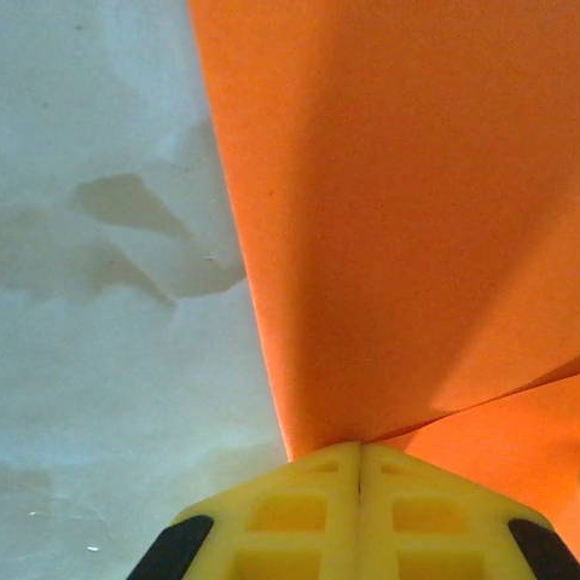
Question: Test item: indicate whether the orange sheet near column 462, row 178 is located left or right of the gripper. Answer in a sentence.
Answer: To reach the orange sheet near column 462, row 178, the hand has to go right.

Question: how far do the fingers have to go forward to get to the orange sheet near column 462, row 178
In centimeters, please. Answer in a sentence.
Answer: The orange sheet near column 462, row 178 lies ahead of the gripper tips, along the gripper axis, by 1.5 centimeters.

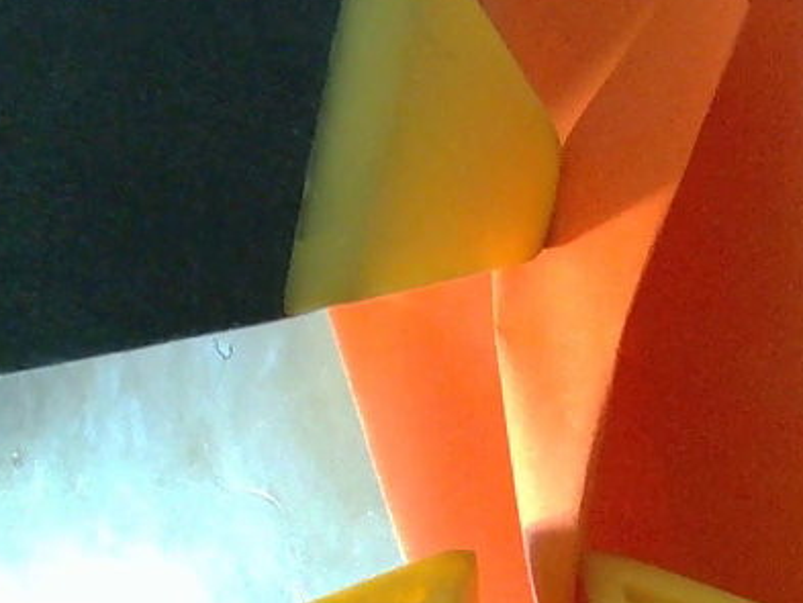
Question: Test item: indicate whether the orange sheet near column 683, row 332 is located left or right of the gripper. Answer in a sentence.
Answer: To reach the orange sheet, the hand has to go right.

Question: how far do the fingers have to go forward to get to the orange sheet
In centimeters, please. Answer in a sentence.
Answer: The orange sheet lies ahead of the gripper tips, along the gripper axis, by 1.7 centimeters.

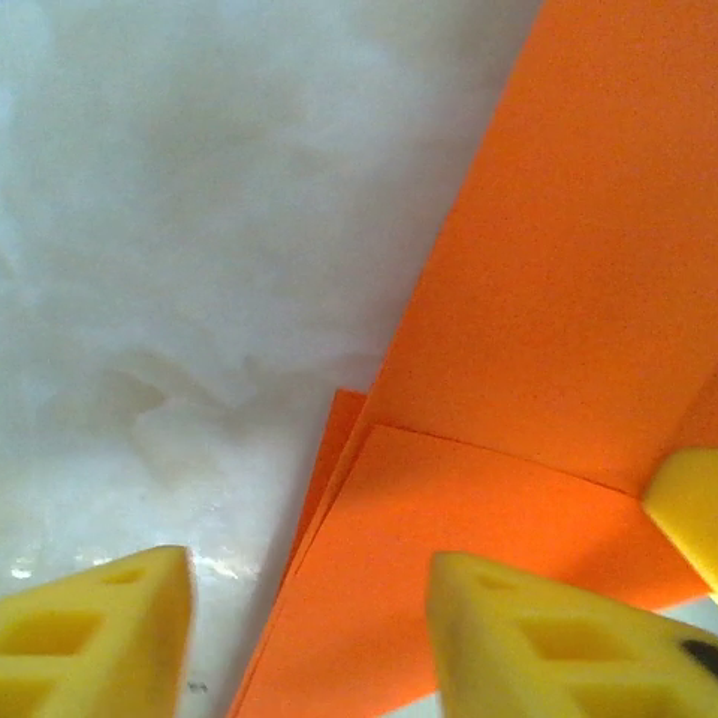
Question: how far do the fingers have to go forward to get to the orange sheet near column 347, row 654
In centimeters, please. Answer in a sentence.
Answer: The orange sheet near column 347, row 654 lies ahead of the gripper tips, along the gripper axis, by 1.8 centimeters.

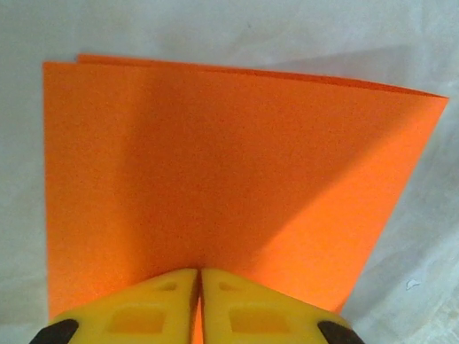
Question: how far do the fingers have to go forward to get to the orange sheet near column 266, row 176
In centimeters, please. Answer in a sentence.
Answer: The orange sheet lies ahead of the gripper tips, along the gripper axis, by 0.9 centimeters.

